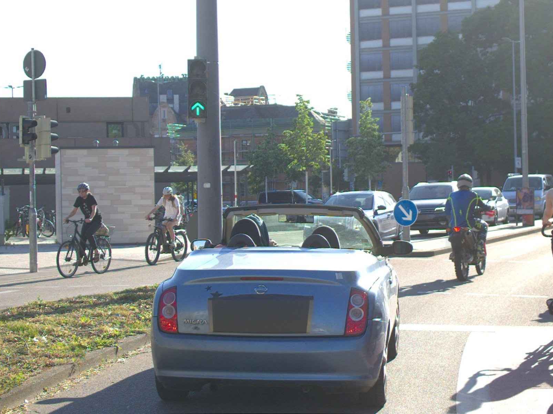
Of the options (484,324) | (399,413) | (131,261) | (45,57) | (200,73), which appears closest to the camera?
(399,413)

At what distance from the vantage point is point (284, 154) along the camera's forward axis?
63945mm

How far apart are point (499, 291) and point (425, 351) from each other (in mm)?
6680

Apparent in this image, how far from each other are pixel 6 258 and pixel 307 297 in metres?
20.5

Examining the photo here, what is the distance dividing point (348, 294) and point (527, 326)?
6.11 m

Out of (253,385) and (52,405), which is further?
(52,405)

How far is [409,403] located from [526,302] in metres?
8.12

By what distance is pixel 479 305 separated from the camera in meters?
15.7

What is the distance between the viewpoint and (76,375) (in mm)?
9378

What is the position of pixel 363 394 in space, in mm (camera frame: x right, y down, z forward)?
(565, 1209, 7689)

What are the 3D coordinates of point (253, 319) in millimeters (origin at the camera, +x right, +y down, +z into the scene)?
(-148, 730, 7742)

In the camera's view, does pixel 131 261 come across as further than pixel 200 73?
Yes

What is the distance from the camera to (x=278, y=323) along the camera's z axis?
25.4 feet

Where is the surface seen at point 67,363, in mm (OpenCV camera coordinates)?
(-1696, 1263, 9588)

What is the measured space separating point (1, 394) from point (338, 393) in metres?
2.35

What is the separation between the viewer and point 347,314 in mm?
7685

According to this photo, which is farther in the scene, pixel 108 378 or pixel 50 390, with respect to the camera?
pixel 108 378

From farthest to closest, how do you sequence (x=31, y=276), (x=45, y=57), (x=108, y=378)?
1. (x=45, y=57)
2. (x=31, y=276)
3. (x=108, y=378)

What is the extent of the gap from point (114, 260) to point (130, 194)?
11.0m

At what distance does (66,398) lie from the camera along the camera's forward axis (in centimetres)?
867

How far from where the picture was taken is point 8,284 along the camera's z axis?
2098 cm

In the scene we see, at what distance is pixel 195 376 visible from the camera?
7703mm

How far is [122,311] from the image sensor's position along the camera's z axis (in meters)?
13.0
